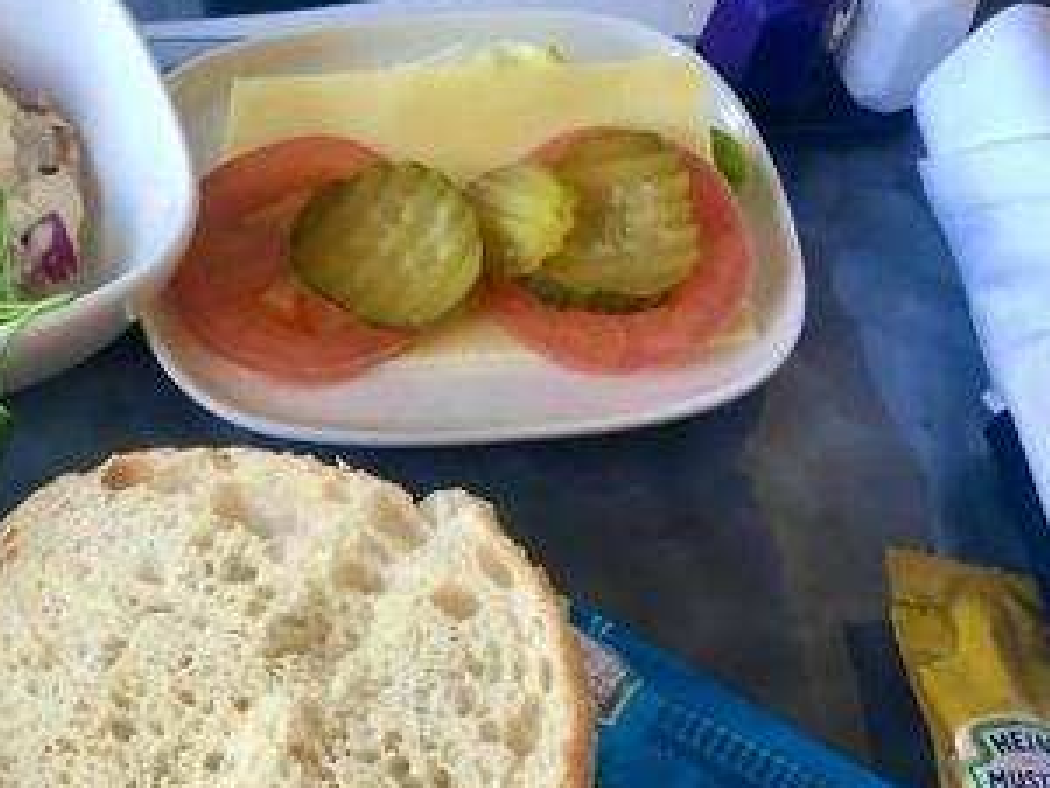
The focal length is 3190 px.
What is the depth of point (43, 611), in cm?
50.4
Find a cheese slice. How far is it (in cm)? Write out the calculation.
Position in the image: (474, 131)
Edges: (229, 124), (705, 145)
Size in the image = √((705 − 229)² + (145 − 124)²) = 476 px
Real size ≈ 8.7 cm
Depth = focal length × real size ÷ size in the image = 3190 × 8.7 ÷ 476 = 58.3 cm
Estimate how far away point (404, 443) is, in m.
0.557
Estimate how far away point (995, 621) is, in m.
0.532
